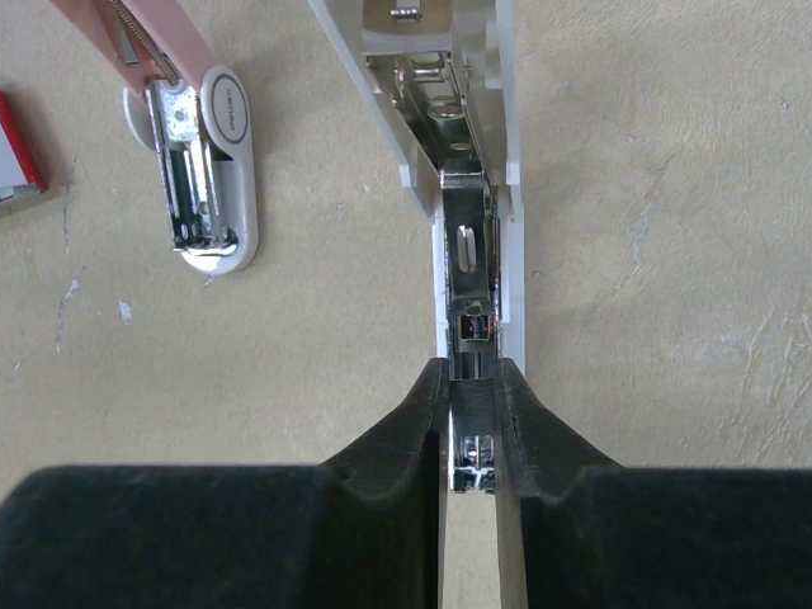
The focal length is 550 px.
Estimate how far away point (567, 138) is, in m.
0.177
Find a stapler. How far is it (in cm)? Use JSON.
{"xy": [185, 98], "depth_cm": 16.5}
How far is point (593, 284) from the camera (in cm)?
18.6
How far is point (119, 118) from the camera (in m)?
0.190
